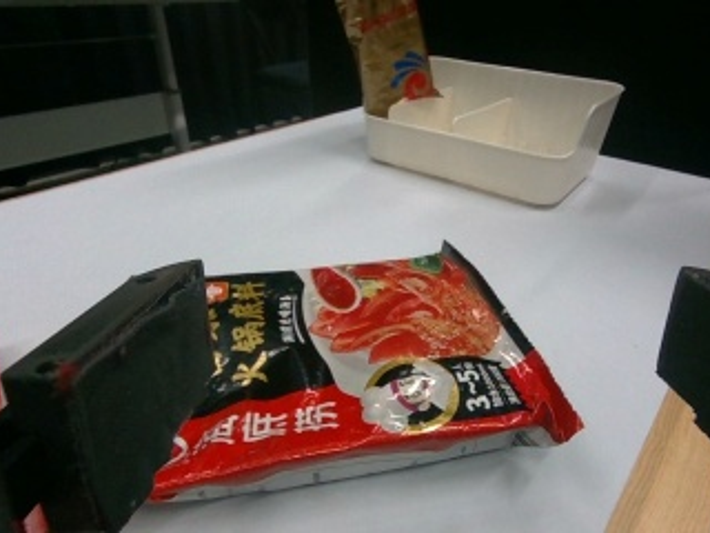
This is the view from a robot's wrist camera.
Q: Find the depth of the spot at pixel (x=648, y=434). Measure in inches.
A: 8.6
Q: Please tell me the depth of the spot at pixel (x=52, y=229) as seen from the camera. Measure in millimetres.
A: 395
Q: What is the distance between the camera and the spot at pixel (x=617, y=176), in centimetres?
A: 49.4
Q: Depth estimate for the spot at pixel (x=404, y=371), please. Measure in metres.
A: 0.206
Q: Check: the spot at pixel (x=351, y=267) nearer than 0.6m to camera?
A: Yes
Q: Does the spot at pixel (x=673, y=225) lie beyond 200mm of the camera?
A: Yes
